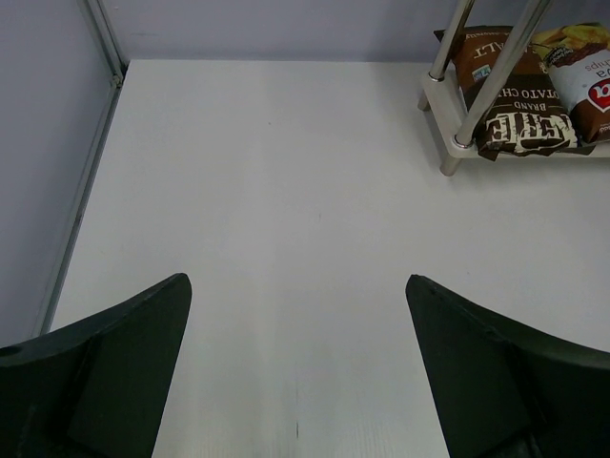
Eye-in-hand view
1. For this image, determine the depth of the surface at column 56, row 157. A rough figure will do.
About 53 cm
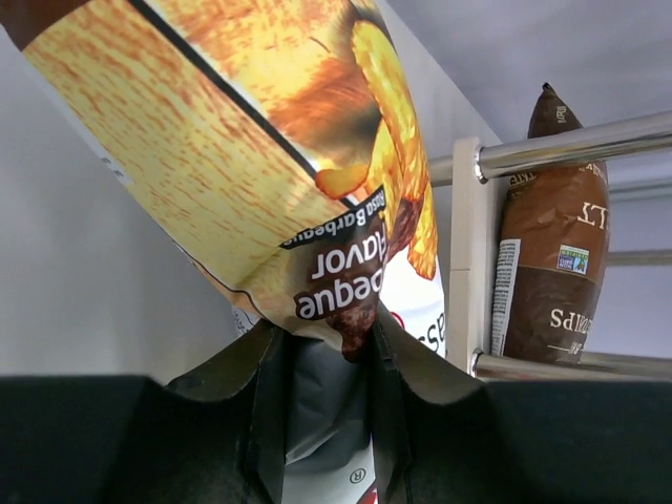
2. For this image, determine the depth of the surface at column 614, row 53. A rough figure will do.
About 42 cm
